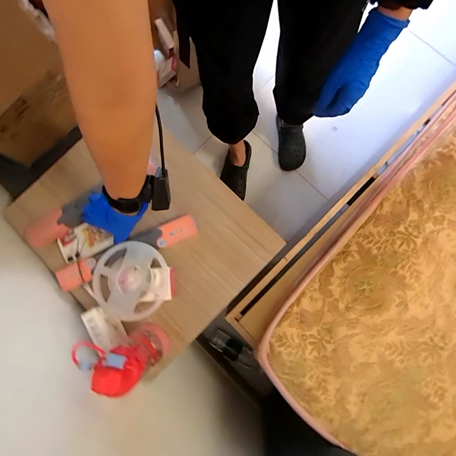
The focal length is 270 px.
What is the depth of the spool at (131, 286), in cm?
53.5
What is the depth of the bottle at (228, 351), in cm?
101.4
